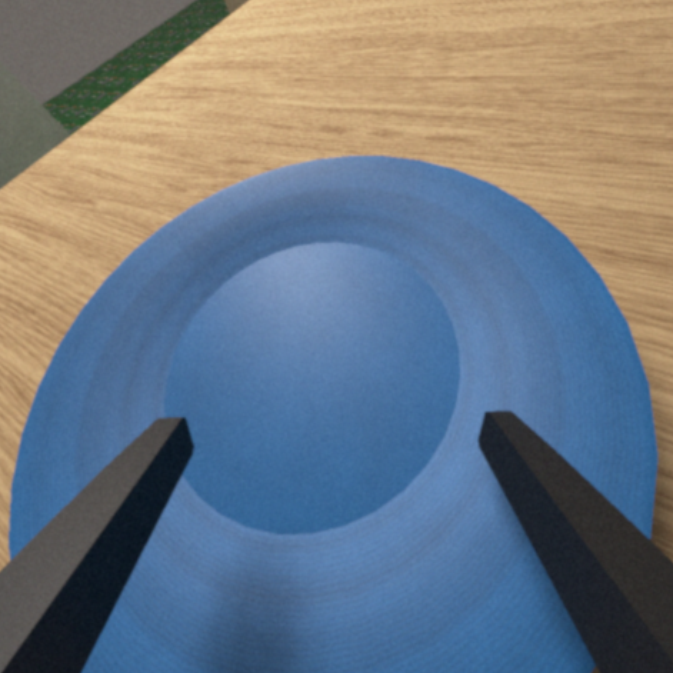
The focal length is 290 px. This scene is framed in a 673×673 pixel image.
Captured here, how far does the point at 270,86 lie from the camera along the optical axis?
11.72 inches

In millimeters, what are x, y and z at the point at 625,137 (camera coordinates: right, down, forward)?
(173, -118, 166)

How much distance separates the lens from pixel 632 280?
5.04 inches

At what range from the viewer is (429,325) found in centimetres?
13.6

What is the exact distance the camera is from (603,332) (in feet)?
0.33

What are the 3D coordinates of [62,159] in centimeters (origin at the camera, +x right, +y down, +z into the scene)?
(-29.5, -19.3, 32.1)

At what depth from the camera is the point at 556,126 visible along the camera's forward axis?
18.3 cm

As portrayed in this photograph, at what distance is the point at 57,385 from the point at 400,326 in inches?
6.57

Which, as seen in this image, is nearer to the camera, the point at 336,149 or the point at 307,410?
the point at 307,410

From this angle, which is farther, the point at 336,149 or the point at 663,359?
the point at 336,149

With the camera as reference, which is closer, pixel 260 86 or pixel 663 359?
pixel 663 359

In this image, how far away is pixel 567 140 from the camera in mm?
175

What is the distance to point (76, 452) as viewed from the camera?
0.436 feet

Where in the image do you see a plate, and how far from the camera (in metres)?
(340, 452), 0.120 metres

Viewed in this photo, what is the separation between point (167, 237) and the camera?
182mm

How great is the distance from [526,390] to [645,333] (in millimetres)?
61

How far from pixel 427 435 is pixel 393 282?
0.248ft

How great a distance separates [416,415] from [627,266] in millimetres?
122
